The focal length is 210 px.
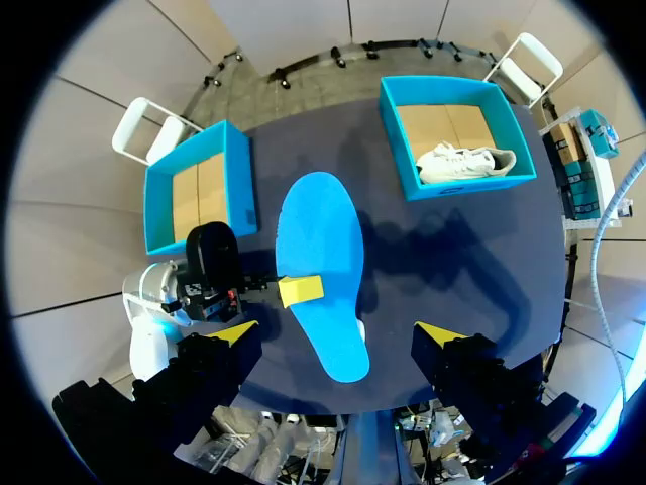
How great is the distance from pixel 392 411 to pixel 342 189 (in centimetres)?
120.7

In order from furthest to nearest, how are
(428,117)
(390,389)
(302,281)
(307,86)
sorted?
(307,86) > (390,389) > (428,117) > (302,281)

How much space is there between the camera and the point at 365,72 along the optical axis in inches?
49.56

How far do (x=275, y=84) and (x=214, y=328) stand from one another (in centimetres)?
181.0

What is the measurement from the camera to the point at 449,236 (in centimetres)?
51.6

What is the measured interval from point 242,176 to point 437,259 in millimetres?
566

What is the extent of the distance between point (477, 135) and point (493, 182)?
0.23 meters

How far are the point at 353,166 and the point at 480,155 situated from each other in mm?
340

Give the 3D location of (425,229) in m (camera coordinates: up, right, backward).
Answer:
(0.049, 0.230, -0.523)

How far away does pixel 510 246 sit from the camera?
493 millimetres

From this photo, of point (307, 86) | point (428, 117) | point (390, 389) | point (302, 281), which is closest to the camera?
point (302, 281)

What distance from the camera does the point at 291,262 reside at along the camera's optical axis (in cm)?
20.7

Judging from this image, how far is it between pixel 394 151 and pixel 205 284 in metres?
0.52

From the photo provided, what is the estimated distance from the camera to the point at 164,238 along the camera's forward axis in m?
0.55

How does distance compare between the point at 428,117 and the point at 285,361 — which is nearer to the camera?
the point at 428,117

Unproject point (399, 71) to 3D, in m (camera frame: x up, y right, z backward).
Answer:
(1.443, 0.502, -1.230)

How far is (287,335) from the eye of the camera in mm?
570

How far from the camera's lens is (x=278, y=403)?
58.6 cm

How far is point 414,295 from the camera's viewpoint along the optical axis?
53.1 centimetres

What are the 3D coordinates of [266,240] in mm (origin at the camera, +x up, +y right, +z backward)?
(21, -195, -567)

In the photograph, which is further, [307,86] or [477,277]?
[307,86]

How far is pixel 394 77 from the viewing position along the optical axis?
377 millimetres

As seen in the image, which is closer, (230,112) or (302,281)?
(302,281)
